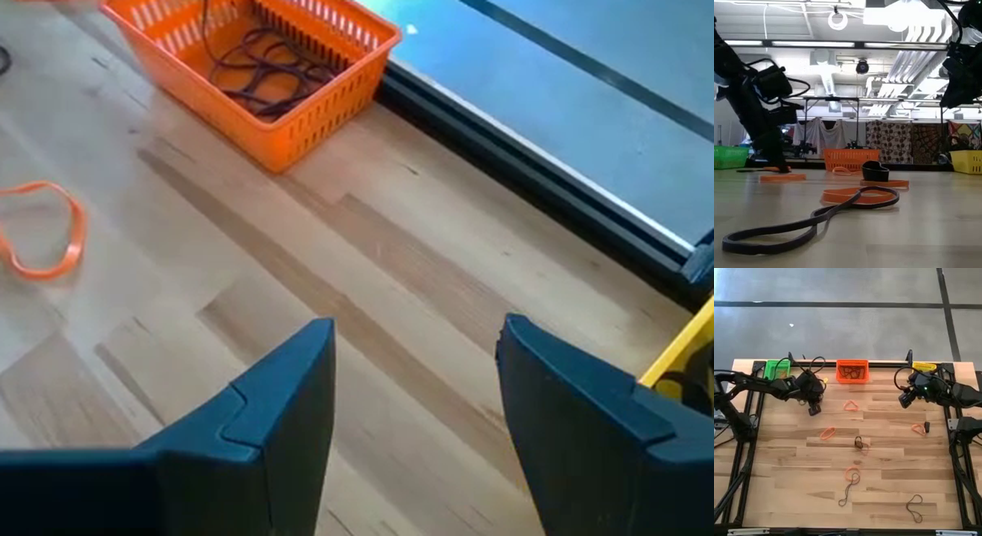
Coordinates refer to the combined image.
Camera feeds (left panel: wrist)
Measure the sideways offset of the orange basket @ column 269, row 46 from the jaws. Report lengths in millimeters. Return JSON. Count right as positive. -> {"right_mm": -84}
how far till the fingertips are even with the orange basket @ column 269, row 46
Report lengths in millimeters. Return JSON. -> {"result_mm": 300}
